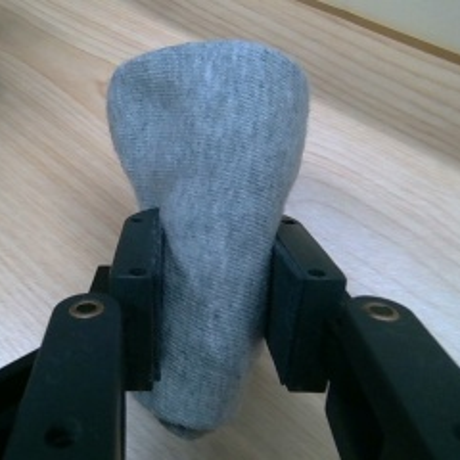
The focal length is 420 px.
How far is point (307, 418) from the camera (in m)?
0.11
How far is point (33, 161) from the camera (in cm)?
16.4
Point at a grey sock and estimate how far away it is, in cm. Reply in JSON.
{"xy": [206, 100], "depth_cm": 7.8}
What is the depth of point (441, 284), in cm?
12.0
